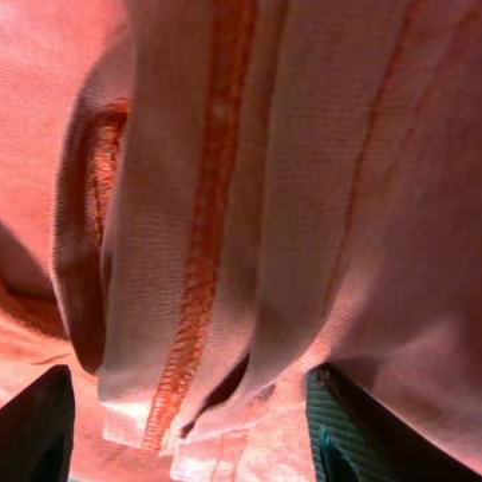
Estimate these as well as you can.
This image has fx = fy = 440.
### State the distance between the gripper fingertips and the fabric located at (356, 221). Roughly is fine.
0.05 metres

